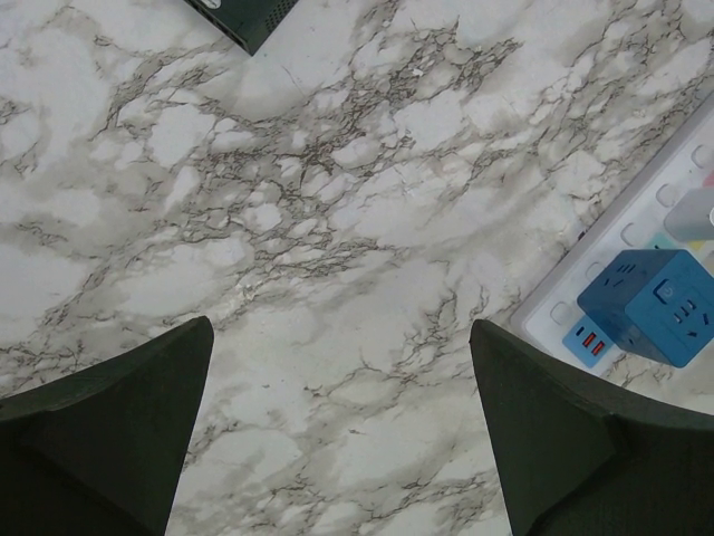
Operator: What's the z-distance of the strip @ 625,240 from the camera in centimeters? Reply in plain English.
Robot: I'd estimate 34.1 cm.
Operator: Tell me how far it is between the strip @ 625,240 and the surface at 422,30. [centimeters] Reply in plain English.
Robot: I get 23.6 cm.
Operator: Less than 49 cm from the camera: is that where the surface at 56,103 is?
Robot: yes
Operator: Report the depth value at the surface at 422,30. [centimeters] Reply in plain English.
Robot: I'd say 36.0 cm.
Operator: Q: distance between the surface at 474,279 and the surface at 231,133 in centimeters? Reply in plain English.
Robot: My estimate is 23.5 cm.
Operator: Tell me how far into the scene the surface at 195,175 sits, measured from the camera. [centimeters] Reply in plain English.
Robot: Looks like 35.6 cm.
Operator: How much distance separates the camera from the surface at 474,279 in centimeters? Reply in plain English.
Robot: Around 36.9 cm.
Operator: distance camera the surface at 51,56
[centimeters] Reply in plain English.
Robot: I'd say 34.9 cm.
